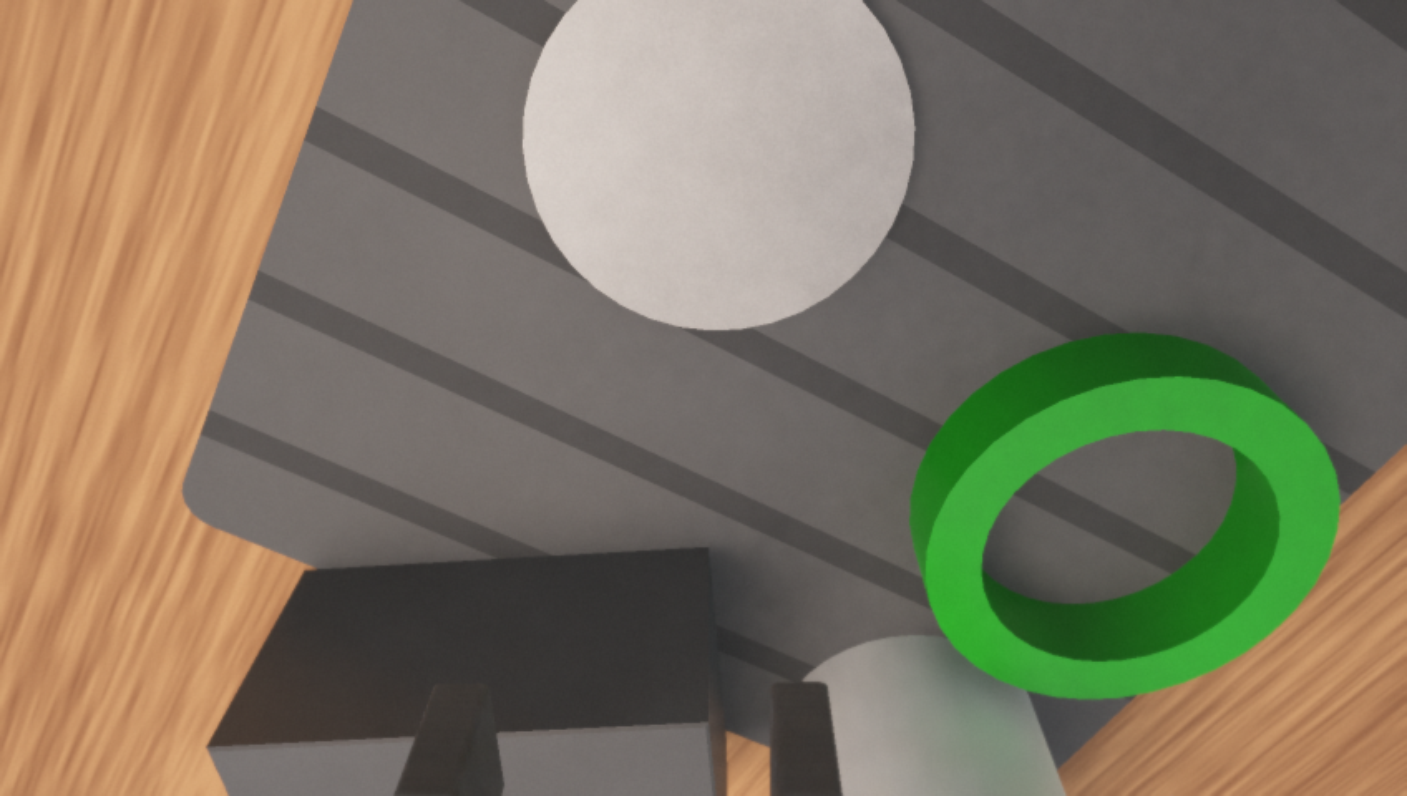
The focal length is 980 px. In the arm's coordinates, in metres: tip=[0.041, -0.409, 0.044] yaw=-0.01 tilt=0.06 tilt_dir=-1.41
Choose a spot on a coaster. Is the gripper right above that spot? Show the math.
Coaster: at (719, 151)
Going straight down, the gripper lands at: (664, 366)
Offset right in the picture ≈ 0.014 m
Offset up in the picture ≈ 0.058 m
Picture right, in the arm's axes = (cos(yaw), sin(yaw)) = (cos(-0.01), sin(-0.01)) = (1.000, -0.010)
Picture up, in the arm's axes = (-sin(yaw), cos(yaw)) = (0.010, 1.000)
Move = offset right × picture right + offset up × picture up = 0.014 × (1.000, -0.010) + 0.058 × (0.010, 1.000) = (0.015, 0.058) m
Target = tip + move = (0.041, -0.409) + (0.015, 0.058) = (0.056, -0.351) m
Distance to move = √(0.015² + 0.058²) = 0.060 m
Lined up (within 0.02 m)? 0.060 ≥ 0.02, so no
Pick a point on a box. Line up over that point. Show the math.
Box: at (513, 626)
Going straight down, the gripper lands at: (664, 366)
Offset right in the picture ≈ -0.042 m
Offset up in the picture ≈ -0.061 m
Picture right, in the arm's axes = (cos(yaw), sin(yaw)) = (cos(-0.01), sin(-0.01)) = (1.000, -0.010)
Picture up, in the arm's axes = (-sin(yaw), cos(yaw)) = (0.010, 1.000)
Move = offset right × picture right + offset up × picture up = -0.042 × (1.000, -0.010) + (-0.061) × (0.010, 1.000) = (-0.043, -0.061) m
Target = tip + move = (0.041, -0.409) + (-0.043, -0.061) = (-0.002, -0.470) m
Distance to move = √((-0.043)² + (-0.061)²) = 0.075 m
Lined up already (within 0.02 m)? 0.075 ≥ 0.02, so no
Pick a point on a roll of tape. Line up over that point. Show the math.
Roll of tape: at (1162, 616)
Going straight down, the gripper lands at: (664, 366)
Offset right in the picture ≈ 0.140 m
Offset up in the picture ≈ -0.077 m
Picture right, in the arm's axes = (cos(yaw), sin(yaw)) = (cos(-0.01), sin(-0.01)) = (1.000, -0.010)
Picture up, in the arm's axes = (-sin(yaw), cos(yaw)) = (0.010, 1.000)
Move = offset right × picture right + offset up × picture up = 0.140 × (1.000, -0.010) + (-0.077) × (0.010, 1.000) = (0.139, -0.078) m
Target = tip + move = (0.041, -0.409) + (0.139, -0.078) = (0.180, -0.487) m
Distance to move = √(0.139² + (-0.078)²) = 0.159 m
Lined up already (within 0.02 m)? 0.159 ≥ 0.02, so no
